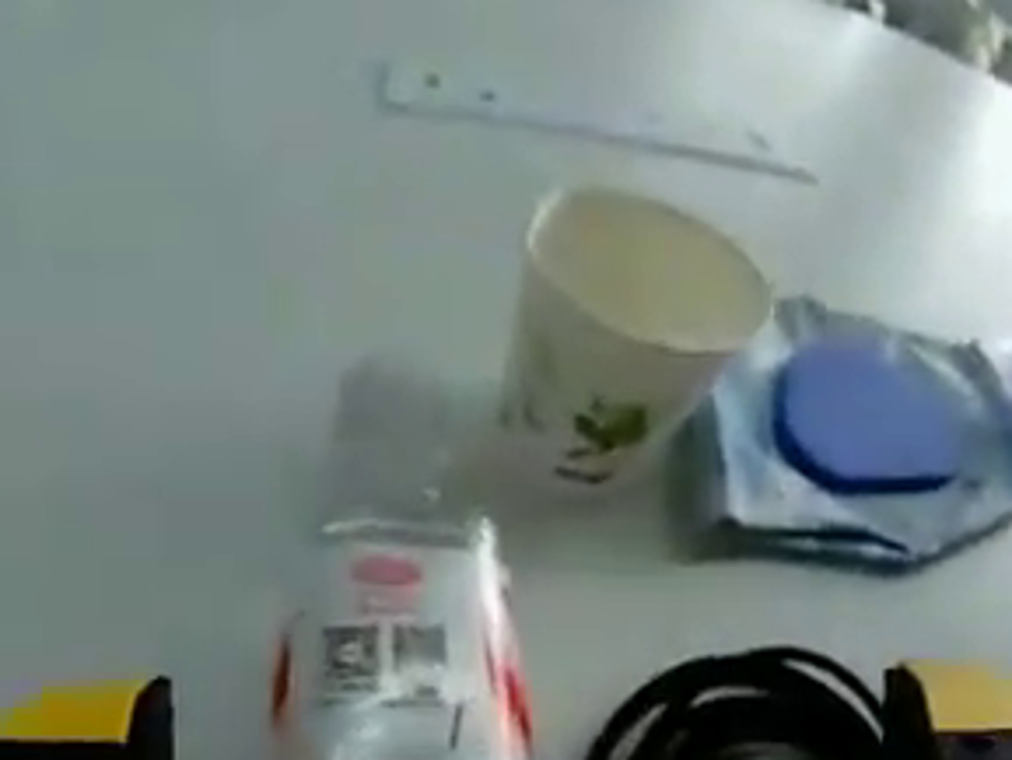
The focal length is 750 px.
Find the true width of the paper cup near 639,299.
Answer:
5.5cm
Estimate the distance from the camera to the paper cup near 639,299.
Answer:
22.9cm
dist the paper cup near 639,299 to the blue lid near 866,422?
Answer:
13.0cm
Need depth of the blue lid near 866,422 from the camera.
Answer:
28.4cm
